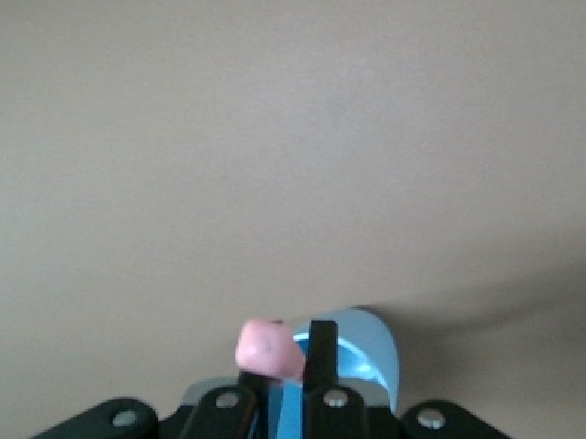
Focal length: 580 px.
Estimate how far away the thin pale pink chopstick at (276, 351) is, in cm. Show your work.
Real size ≈ 1.7 cm
Opposite edges: (236, 343), (303, 357)
Size in the image = √((303 − 236)² + (357 − 343)²) = 68 px
Depth = focal length × real size / size in the image = 580 × 1.7 / 68 = 14.5 cm
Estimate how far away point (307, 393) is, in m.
0.123
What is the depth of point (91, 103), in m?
0.446
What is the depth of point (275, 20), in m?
0.414
